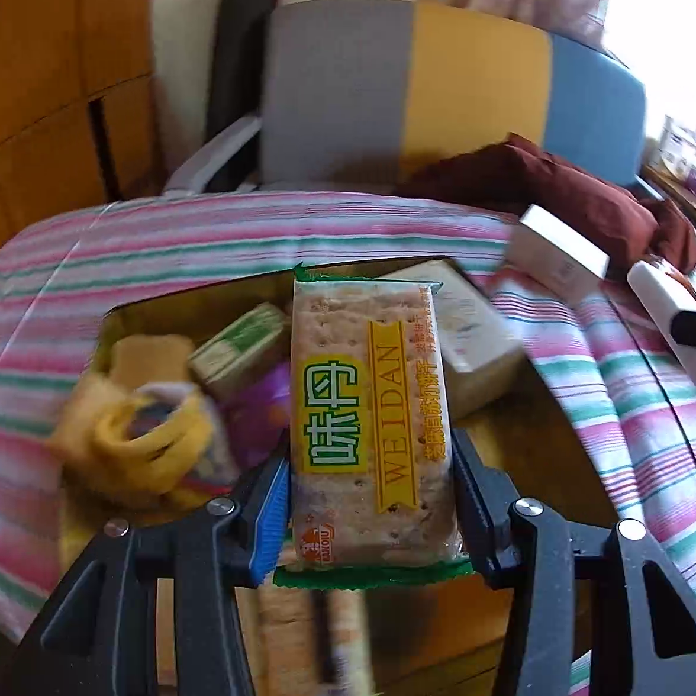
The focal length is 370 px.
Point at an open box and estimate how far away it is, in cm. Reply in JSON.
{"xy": [192, 306], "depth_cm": 24.3}
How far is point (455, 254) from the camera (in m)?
0.365
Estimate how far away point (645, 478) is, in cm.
20.9
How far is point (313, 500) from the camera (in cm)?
9.6
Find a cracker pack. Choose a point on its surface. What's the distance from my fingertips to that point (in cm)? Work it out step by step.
Where the fingertips would meet: at (372, 434), depth ≈ 13.1 cm
Cracker pack: at (370, 412), depth ≈ 10.5 cm
Forward = object depth - fingertip depth = 10.5 - 13.1 = -2.6 cm
Right of the fingertips ≈ -0.1 cm
Down from the fingertips ≈ -1.3 cm
Distance = sqrt(forward^2 + right^2 + down^2) = sqrt((-2.6)^2 + (-0.1)^2 + (-1.3)^2) = 2.9 cm
